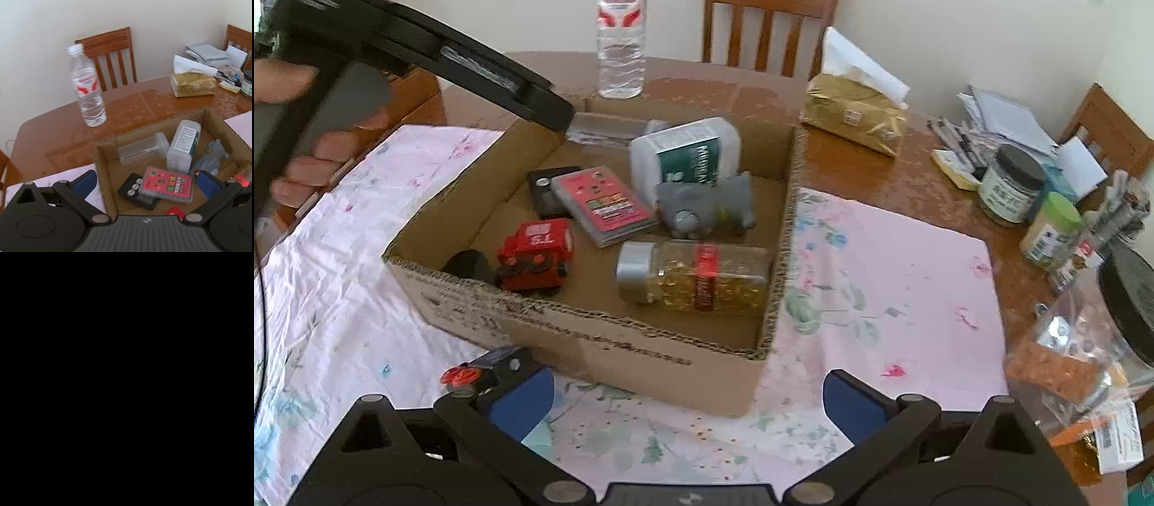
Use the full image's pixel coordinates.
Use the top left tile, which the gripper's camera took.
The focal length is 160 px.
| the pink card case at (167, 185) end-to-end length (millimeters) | 87 |
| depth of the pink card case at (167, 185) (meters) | 0.25 |
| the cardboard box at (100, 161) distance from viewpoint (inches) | 11 |
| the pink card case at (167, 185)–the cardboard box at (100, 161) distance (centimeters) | 12 |
